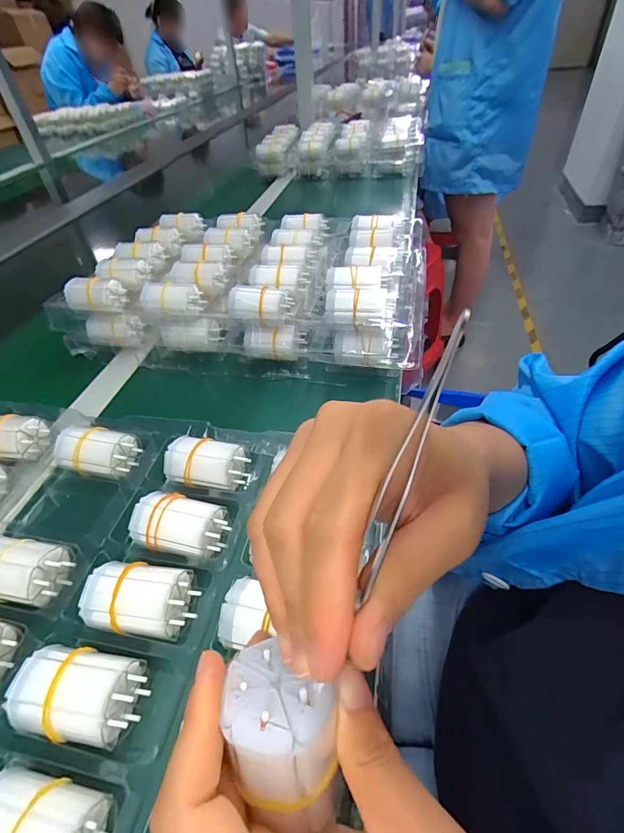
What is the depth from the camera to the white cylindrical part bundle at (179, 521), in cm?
28.4
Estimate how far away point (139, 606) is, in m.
0.23
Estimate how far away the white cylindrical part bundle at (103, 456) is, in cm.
34.1
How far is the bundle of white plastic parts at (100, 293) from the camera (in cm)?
44.9
